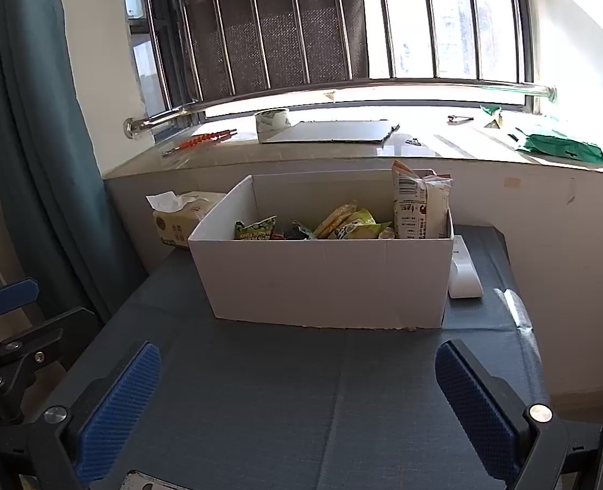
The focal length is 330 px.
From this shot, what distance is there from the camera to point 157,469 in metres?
0.238

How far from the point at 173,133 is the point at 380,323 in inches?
40.93

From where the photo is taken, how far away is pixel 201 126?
3.661 ft

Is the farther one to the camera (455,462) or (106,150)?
(106,150)

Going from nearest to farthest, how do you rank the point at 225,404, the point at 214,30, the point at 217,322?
the point at 225,404
the point at 217,322
the point at 214,30

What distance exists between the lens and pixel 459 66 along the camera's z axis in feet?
2.495

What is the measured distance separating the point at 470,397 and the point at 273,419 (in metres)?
0.251

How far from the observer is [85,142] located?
62.6 cm

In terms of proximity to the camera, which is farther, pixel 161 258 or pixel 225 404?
pixel 161 258

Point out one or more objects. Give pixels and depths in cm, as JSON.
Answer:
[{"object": "grey bench", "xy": [344, 394], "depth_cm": 30.1}]

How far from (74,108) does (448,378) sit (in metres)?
0.817

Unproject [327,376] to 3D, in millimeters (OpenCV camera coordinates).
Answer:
(28, 135, 323)

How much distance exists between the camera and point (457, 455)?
0.729 feet

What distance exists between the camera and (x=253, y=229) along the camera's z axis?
478 mm

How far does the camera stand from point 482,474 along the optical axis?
0.199m

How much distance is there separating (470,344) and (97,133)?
0.928 m

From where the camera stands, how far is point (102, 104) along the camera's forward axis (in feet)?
2.406

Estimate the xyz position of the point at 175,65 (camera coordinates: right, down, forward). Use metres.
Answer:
(-0.444, -0.639, 0.999)
